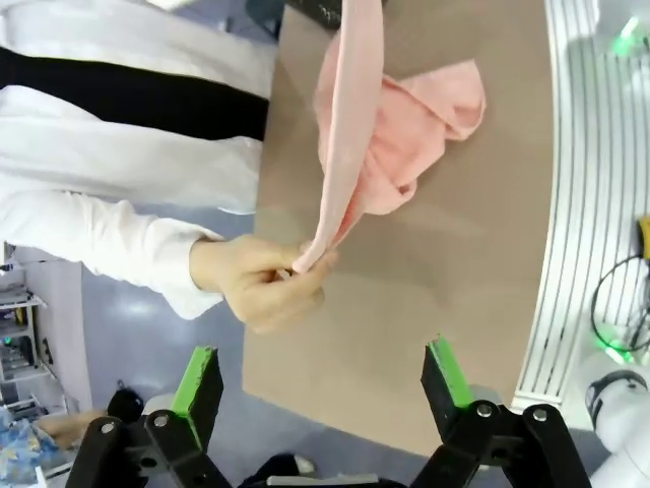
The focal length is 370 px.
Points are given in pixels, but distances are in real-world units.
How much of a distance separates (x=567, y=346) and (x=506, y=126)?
1.517ft

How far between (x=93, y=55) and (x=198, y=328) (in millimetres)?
1938

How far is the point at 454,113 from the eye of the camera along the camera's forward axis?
0.570m

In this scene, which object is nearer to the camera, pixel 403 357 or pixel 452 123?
pixel 452 123

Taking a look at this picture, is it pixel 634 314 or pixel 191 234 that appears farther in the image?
pixel 634 314

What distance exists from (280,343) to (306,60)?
62.6 centimetres

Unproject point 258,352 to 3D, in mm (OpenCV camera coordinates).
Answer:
(-150, 234, 815)

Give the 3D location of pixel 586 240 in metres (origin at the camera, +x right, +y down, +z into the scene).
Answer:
(0.531, -0.020, 0.612)

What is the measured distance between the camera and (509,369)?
0.569 m

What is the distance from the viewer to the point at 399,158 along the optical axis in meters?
0.605

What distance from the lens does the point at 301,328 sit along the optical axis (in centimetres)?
75.9

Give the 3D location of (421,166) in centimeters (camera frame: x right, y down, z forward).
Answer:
(16.4, -14.1, 59.1)

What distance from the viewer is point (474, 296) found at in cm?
59.8

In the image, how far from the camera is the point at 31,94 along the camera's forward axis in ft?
1.210

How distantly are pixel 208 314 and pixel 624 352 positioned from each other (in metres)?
2.037

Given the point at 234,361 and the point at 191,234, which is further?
the point at 234,361

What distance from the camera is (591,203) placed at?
60.2cm

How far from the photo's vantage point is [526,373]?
2.227 feet

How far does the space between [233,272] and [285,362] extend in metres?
0.479

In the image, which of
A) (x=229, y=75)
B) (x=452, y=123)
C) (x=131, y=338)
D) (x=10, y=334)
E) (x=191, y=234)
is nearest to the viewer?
(x=191, y=234)

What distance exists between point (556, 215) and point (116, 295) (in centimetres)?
293.3

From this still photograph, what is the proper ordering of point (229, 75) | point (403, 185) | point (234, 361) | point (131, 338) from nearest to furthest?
point (403, 185), point (229, 75), point (234, 361), point (131, 338)

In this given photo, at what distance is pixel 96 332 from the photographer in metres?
2.829
